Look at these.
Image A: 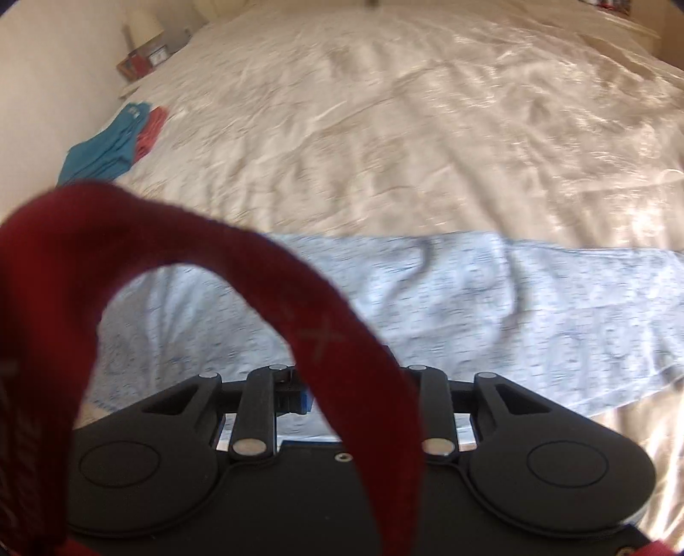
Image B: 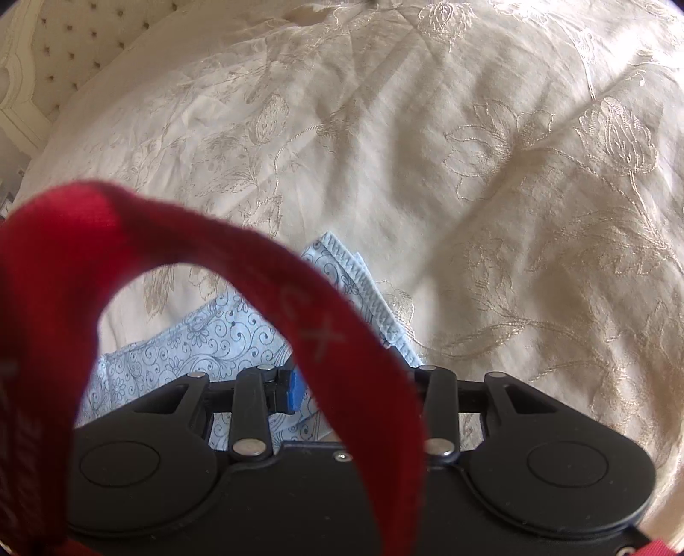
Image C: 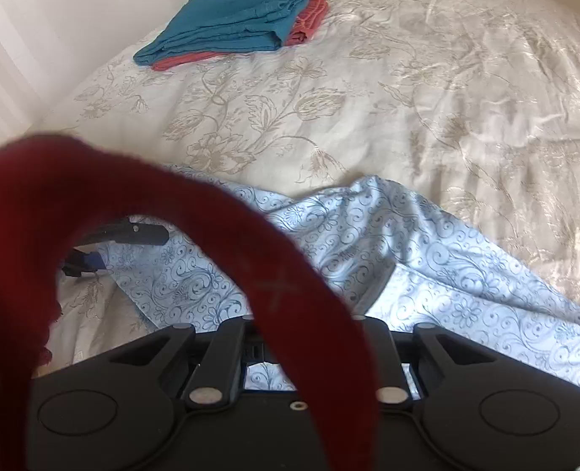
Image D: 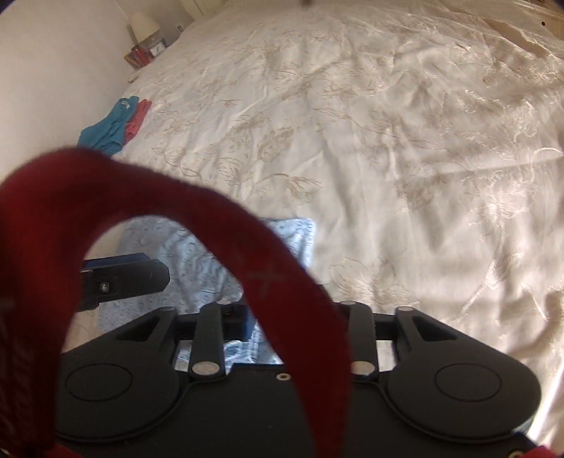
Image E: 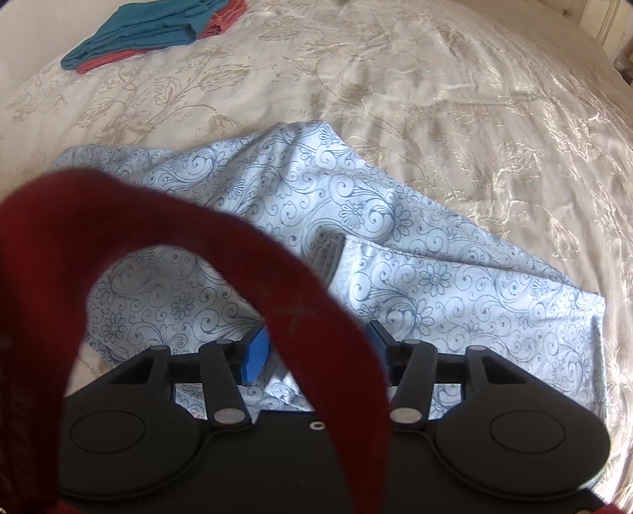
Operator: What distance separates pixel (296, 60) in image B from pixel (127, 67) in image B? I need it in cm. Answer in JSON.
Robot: {"answer_cm": 108.7}
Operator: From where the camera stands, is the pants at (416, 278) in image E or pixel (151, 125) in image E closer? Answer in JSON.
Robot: {"answer": "pants at (416, 278) in image E"}
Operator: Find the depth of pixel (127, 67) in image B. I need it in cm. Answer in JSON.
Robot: {"answer_cm": 80.3}
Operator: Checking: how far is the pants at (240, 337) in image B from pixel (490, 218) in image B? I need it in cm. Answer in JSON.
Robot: {"answer_cm": 17.2}
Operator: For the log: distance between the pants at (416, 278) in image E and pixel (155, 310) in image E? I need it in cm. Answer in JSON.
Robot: {"answer_cm": 16.0}
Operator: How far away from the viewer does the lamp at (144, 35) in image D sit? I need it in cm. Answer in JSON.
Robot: {"answer_cm": 129.1}
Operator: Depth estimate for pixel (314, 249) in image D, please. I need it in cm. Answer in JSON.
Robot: {"answer_cm": 24.6}
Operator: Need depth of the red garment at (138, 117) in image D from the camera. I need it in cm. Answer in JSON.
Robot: {"answer_cm": 60.5}
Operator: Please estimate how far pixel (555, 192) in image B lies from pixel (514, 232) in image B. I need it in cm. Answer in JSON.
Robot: {"answer_cm": 3.4}
